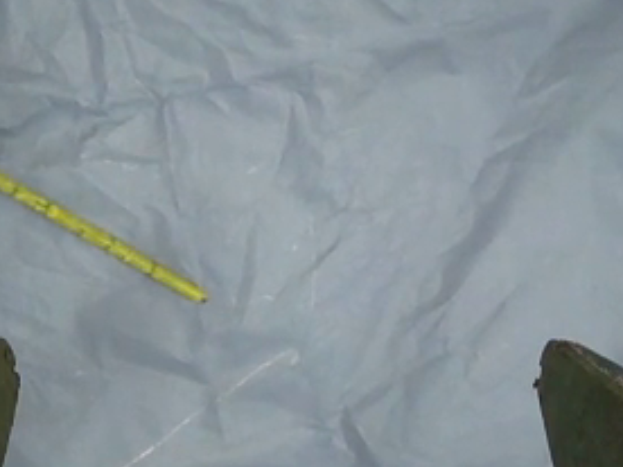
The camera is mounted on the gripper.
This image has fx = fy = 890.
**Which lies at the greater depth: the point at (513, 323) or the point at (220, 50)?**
The point at (513, 323), I'd say.

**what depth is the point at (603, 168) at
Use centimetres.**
36.1 cm from the camera.

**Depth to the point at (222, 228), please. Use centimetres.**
Roughly 31.3 cm.

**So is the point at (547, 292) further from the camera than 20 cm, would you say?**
Yes

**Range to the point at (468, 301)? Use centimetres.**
About 35.0 cm from the camera.

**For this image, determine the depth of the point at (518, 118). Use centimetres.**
34.6 cm or so.

